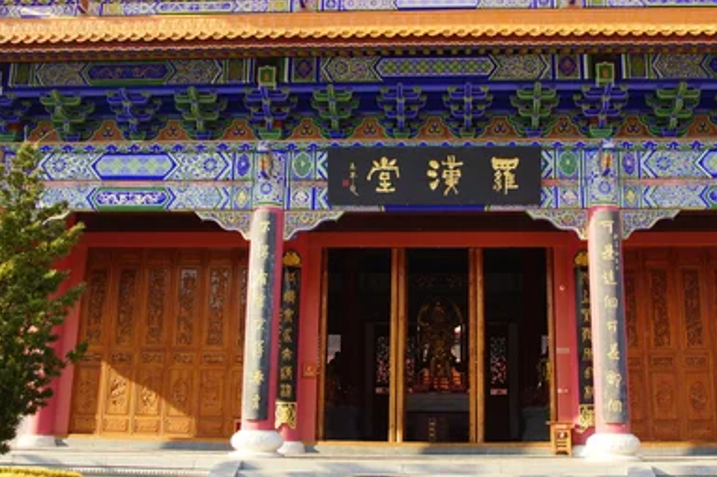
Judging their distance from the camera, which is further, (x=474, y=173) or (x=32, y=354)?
(x=474, y=173)

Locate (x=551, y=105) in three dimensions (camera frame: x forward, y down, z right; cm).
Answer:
(997, -164, 237)

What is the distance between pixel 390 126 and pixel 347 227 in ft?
6.78

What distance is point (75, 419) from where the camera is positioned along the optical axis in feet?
39.1

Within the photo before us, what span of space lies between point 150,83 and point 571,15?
5.89m

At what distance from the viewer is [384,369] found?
15.8m

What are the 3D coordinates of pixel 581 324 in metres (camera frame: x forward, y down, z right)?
(11.16, 1.18, 3.06)

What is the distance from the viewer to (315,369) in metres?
11.4

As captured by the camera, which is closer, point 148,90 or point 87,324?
point 148,90

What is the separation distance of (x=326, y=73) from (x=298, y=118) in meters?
0.73

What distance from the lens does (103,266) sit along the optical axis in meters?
12.3

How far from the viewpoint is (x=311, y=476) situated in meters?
8.83

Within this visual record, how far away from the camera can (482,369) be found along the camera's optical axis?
1138 centimetres

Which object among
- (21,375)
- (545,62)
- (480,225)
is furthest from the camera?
(480,225)

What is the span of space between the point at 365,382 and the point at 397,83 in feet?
23.9

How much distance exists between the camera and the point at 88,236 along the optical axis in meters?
12.2

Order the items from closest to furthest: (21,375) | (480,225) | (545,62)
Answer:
1. (21,375)
2. (545,62)
3. (480,225)

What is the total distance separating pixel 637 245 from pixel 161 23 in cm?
772

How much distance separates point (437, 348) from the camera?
15931 millimetres

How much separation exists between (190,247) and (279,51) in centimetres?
377

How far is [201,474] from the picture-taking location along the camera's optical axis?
9106 millimetres

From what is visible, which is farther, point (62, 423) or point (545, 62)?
point (62, 423)

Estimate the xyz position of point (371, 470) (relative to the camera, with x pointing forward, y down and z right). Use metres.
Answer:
(8.71, 2.43, 0.14)
